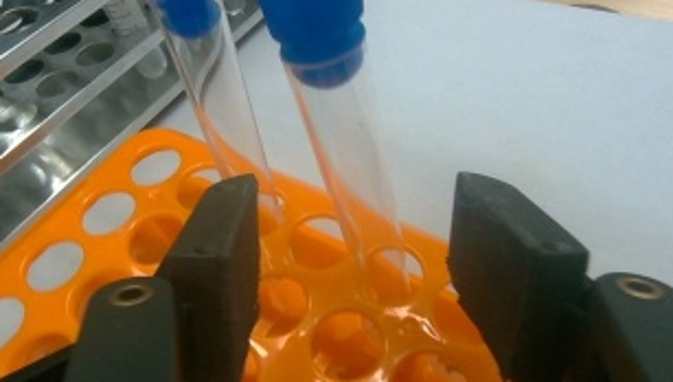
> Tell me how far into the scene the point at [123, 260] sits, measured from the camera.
5.5 inches
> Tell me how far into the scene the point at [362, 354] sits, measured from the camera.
4.5 inches
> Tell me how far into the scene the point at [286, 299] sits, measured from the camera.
5.0 inches
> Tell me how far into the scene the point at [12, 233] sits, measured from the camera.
7.8 inches
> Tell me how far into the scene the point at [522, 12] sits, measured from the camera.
11.2 inches
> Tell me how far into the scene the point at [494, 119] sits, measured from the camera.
9.1 inches
